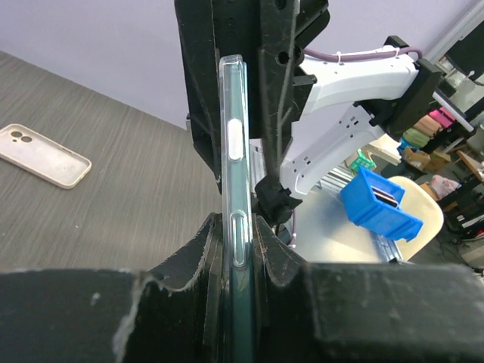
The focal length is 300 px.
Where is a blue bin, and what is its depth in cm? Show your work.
Location: (367, 212)
Edge pixels: (344, 188), (420, 226)
Apparent span = √((420 - 344)² + (226 - 188)²) = 85 px
Real span ≈ 24.6 cm
Depth = focal length · real span / apparent span = 300 · 24.6 / 85 = 86.8 cm
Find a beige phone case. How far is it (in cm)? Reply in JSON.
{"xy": [24, 147], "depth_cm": 50.5}
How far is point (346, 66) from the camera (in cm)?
36.5
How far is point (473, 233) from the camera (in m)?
3.48
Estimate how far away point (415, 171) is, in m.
3.58
